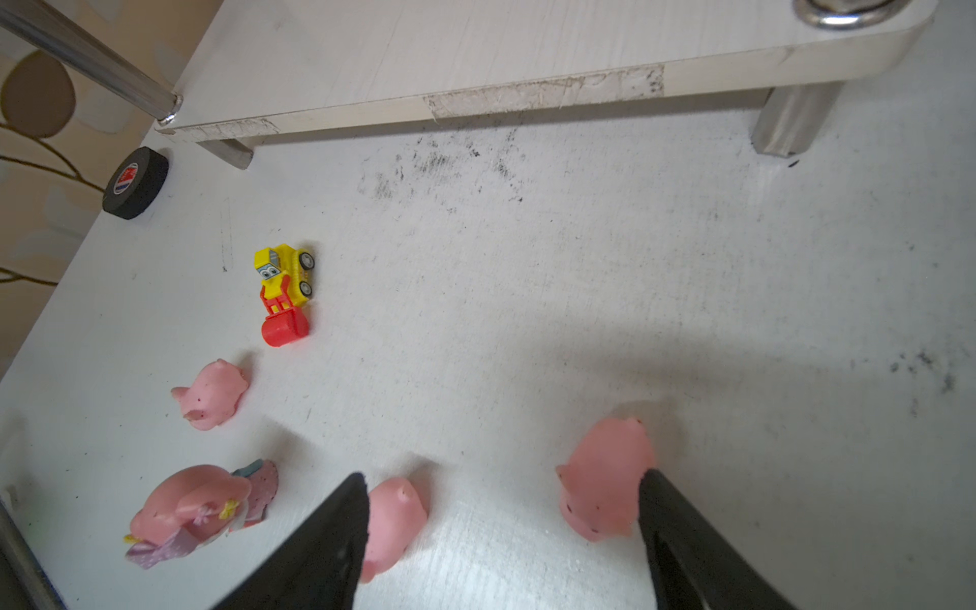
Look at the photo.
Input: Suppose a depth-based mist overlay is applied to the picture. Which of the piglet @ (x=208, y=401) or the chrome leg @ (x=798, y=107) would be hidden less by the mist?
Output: the chrome leg
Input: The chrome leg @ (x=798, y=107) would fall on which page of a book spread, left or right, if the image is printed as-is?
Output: right
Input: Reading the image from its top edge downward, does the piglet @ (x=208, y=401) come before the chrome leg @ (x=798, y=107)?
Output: no
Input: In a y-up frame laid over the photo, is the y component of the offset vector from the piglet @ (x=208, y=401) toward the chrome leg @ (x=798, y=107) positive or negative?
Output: positive
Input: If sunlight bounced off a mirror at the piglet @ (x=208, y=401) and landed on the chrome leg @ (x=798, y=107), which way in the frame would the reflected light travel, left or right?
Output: right
